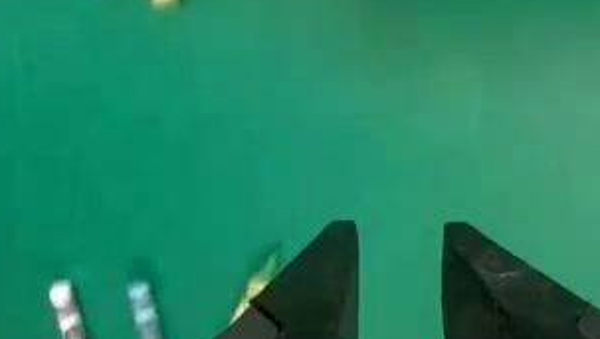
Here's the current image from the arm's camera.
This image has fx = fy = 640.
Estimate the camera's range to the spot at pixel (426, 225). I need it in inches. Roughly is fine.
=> The spot at pixel (426, 225) sits about 9 inches away.
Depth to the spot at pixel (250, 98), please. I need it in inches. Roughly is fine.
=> The depth is 9 inches.
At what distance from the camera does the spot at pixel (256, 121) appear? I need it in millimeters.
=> It's 226 millimeters away.
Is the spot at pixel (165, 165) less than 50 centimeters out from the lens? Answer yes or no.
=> yes
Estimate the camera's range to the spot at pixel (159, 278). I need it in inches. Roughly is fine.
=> Close to 11 inches.
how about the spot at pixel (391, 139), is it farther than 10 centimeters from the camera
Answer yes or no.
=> yes
